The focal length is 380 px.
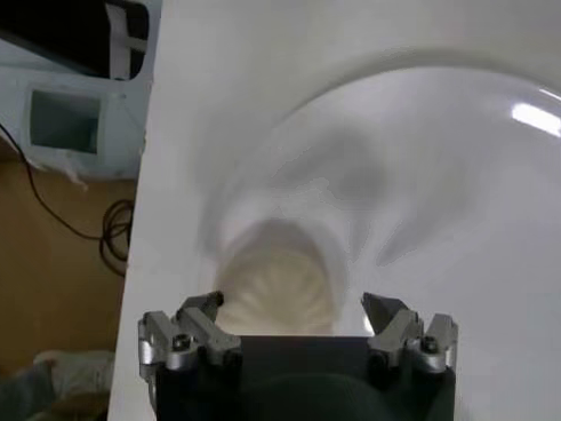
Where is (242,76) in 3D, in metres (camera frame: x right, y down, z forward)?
(-0.028, -0.099, 0.275)

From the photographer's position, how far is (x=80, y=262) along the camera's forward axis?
1.041 metres

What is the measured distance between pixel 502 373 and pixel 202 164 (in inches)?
10.01

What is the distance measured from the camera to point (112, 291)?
103.2 cm

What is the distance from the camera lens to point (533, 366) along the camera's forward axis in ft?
0.824

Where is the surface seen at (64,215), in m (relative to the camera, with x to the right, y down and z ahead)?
(-0.613, 0.015, 1.045)

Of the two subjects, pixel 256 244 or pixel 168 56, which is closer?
pixel 256 244

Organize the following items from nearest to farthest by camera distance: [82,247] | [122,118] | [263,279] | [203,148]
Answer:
1. [263,279]
2. [203,148]
3. [122,118]
4. [82,247]

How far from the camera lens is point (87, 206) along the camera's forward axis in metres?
1.040

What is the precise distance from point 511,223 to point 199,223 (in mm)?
216

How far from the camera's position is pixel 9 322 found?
105.7 cm

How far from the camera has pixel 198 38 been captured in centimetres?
27.9

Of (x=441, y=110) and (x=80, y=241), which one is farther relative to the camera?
(x=80, y=241)

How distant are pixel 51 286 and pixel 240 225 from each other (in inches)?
40.62

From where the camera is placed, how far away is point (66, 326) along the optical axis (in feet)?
3.417

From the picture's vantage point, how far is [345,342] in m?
0.163

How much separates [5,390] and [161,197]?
0.866 metres

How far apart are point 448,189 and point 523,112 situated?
0.064 m

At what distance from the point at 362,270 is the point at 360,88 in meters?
0.121

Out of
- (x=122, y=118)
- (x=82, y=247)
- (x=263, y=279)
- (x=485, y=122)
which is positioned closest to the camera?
(x=263, y=279)

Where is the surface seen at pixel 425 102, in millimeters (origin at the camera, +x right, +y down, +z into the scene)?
(93, -69, 241)

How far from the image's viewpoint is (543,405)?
0.824ft

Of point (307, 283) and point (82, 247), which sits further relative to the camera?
point (82, 247)
